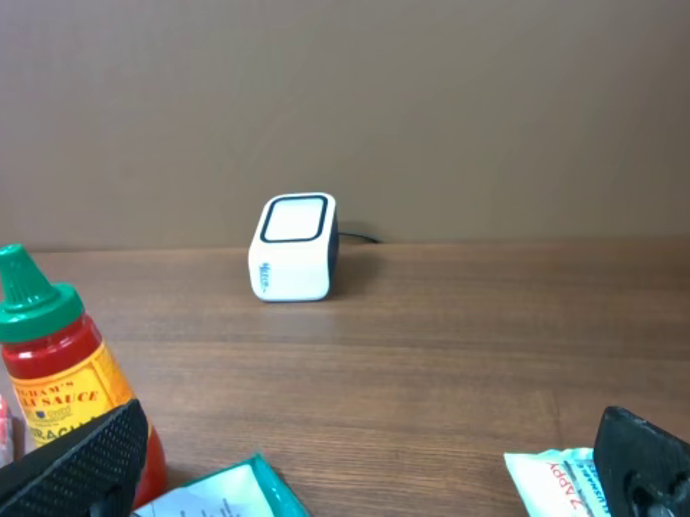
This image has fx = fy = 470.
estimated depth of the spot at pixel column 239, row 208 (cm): 67
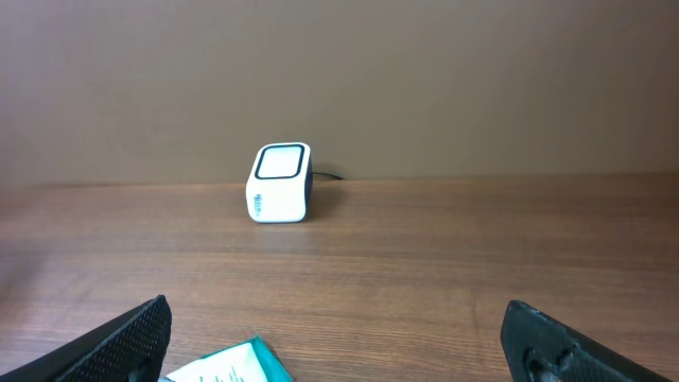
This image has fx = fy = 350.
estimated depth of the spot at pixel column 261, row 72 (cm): 58
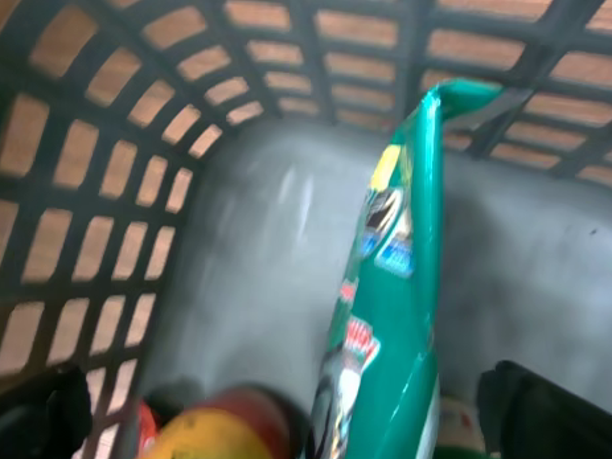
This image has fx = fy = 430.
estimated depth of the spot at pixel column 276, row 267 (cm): 23
